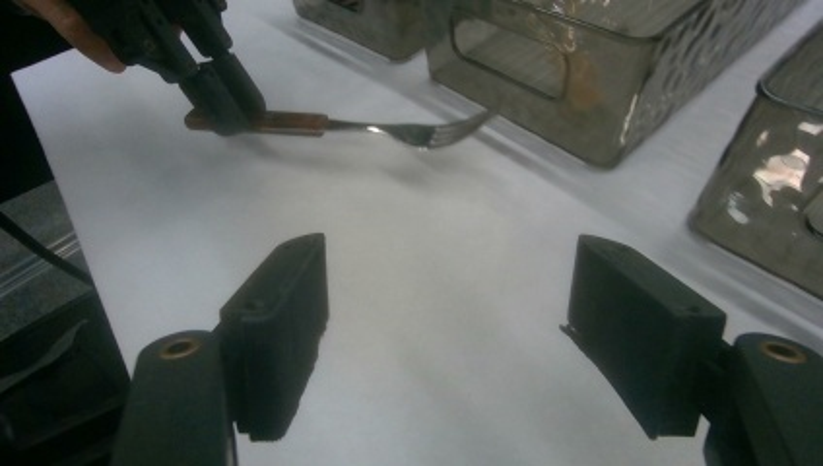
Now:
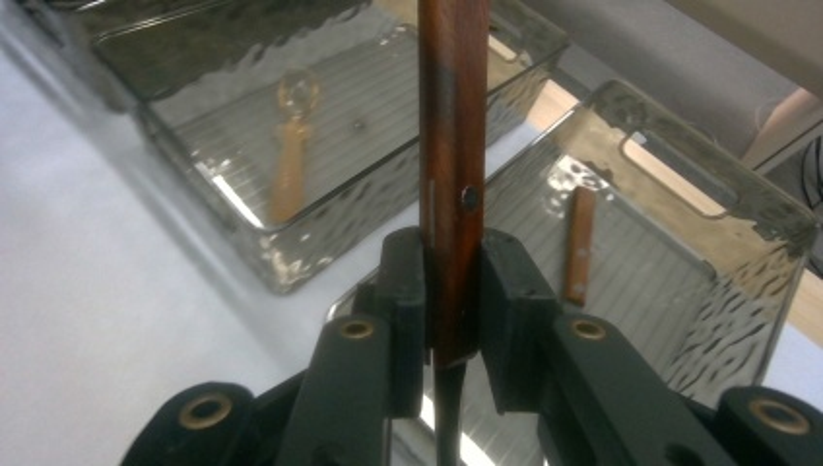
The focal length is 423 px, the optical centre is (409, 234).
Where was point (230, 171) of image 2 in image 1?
hidden
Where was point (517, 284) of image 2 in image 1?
on the gripper
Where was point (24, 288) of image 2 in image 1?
[371, 186]
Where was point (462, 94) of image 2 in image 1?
moved
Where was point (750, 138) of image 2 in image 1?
out of view
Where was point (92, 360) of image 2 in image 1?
[444, 232]
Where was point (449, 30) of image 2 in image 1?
out of view
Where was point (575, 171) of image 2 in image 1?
out of view
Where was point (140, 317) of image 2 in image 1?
[474, 198]
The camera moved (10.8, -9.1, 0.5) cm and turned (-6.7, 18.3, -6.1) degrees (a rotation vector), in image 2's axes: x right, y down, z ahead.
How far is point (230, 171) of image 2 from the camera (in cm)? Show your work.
Match in image 1: hidden, so can't triangulate
Depth by eye ≈ 27.8 cm
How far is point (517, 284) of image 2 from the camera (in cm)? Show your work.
Match in image 1: it moves with the camera, so can't triangulate
Depth by eye ≈ 7.7 cm
